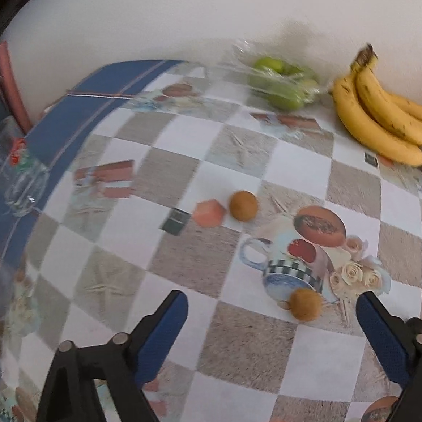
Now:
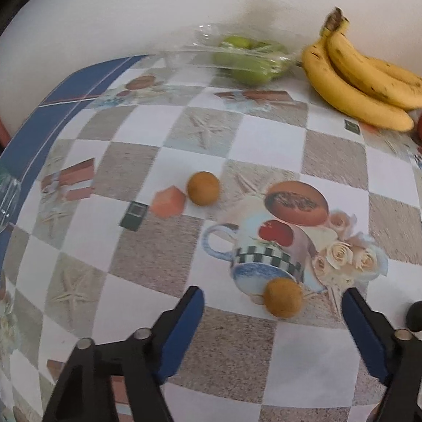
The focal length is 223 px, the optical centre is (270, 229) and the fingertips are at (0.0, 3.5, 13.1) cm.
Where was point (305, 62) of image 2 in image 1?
[335, 93]
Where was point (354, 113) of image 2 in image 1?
[373, 146]
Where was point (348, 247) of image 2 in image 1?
[359, 267]
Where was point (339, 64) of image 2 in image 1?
[365, 99]
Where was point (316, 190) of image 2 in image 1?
[337, 216]
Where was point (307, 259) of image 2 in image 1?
[326, 274]
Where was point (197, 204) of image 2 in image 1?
[236, 219]
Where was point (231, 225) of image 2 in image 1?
[264, 240]
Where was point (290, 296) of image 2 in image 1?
[313, 303]
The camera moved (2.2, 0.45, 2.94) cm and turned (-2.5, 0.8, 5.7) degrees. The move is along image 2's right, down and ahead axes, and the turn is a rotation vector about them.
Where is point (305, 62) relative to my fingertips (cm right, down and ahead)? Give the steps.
Match in image 1: (335, 93)
Lens distortion: too large to triangulate
Depth by eye ≈ 21.1 cm
Right of the camera ≈ 4.2 cm
Down from the camera ≈ -20.2 cm
Offset = (right, down, depth) − fingertips = (4.2, -20.2, 21.1) − (0.0, 3.5, 13.1) = (4.2, -23.7, 8.0) cm
Would the fingertips close on that exact spot? no
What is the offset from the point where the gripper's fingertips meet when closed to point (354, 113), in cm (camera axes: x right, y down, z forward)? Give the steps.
Match in image 1: (373, 146)
Lens distortion: too large to triangulate
Depth by eye ≈ 22.6 cm
Right of the camera ≈ 10.0 cm
Down from the camera ≈ -13.9 cm
Offset = (right, down, depth) − fingertips = (10.0, -13.9, 22.6) − (0.0, 3.5, 13.1) = (10.0, -17.4, 9.5) cm
Would the fingertips close on that exact spot? no
